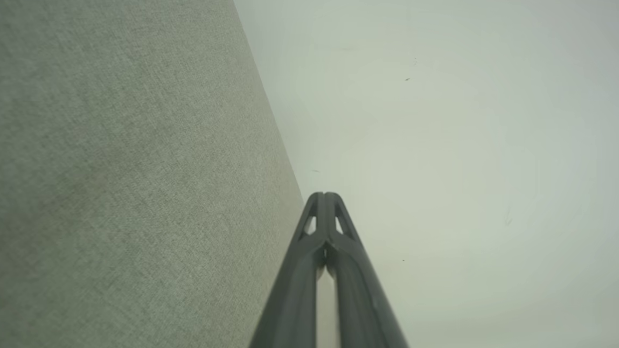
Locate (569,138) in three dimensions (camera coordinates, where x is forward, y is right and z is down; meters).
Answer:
(0.575, 0.603, -0.083)

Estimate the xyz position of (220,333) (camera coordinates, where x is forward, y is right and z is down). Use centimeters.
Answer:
(19.9, -7.1, 12.7)

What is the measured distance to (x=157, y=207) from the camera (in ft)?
0.547

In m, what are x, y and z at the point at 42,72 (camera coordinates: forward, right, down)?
(0.121, -0.124, -0.048)

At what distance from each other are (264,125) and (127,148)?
0.759 feet

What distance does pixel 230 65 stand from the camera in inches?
11.91

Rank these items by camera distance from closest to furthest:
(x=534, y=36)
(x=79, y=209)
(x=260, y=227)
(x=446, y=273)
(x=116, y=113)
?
(x=79, y=209), (x=116, y=113), (x=260, y=227), (x=534, y=36), (x=446, y=273)

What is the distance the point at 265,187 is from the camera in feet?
1.074

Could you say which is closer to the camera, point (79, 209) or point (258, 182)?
point (79, 209)

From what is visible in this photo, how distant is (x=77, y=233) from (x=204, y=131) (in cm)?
12.4

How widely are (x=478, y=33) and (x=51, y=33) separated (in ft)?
2.091

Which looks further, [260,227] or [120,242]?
[260,227]

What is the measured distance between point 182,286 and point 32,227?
0.302 ft

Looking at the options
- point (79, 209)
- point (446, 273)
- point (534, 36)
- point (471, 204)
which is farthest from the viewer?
point (446, 273)

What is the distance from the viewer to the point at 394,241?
785 millimetres

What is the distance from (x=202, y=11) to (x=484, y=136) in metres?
0.626

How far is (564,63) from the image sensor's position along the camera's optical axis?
514mm

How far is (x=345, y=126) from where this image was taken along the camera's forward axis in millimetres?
628

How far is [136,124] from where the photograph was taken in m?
0.165

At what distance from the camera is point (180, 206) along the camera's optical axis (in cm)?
18.5

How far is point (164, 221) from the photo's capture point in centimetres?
17.0

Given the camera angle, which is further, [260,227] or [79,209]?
[260,227]
